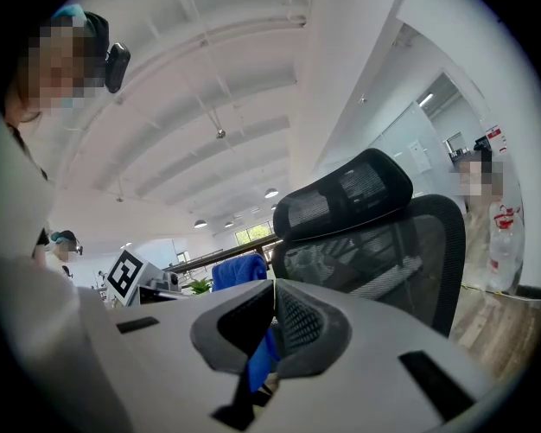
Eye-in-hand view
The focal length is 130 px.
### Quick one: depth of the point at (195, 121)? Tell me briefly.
Relative to the camera, the point at (195, 121) sits at a depth of 231.9 cm.

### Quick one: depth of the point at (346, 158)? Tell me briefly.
Relative to the camera, the point at (346, 158) sits at a depth of 372.6 cm.

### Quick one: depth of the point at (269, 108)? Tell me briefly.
Relative to the camera, the point at (269, 108) sits at a depth of 262.8 cm.

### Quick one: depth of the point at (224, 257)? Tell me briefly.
Relative to the camera, the point at (224, 257) sits at a depth of 118.3 cm.

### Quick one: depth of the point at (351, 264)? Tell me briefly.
Relative to the camera, the point at (351, 264) sits at a depth of 27.7 cm.

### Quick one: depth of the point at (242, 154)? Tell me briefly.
Relative to the camera, the point at (242, 154) sits at a depth of 391.7 cm.

